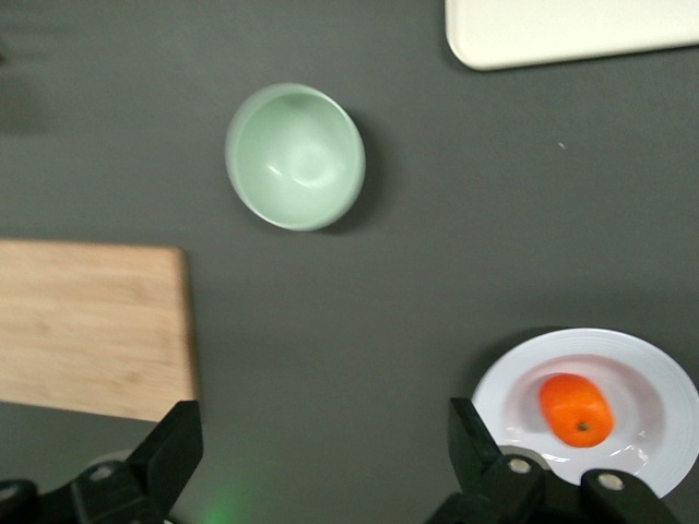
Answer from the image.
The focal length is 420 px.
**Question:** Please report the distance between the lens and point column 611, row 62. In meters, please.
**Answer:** Looks like 0.384 m.

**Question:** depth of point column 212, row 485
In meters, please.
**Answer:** Approximately 0.587 m.

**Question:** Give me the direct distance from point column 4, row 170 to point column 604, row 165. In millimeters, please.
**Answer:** I'd say 706 mm.

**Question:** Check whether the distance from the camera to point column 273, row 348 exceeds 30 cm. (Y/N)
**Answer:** Y.

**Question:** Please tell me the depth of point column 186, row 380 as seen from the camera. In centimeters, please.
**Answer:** Somewhere near 54.3 cm.

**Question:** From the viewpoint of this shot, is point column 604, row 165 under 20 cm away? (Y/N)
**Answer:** N.

